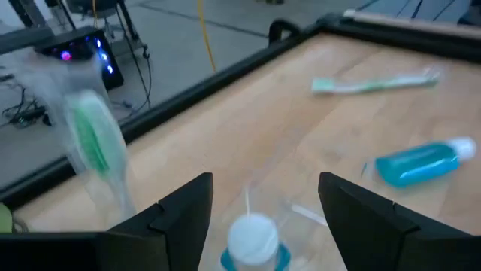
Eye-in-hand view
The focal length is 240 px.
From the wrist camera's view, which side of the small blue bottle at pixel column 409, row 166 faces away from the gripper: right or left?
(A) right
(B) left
(A) right
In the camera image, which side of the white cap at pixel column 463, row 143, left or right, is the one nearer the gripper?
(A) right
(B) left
(B) left
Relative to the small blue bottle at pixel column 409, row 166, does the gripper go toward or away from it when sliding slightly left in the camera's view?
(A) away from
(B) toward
(A) away from
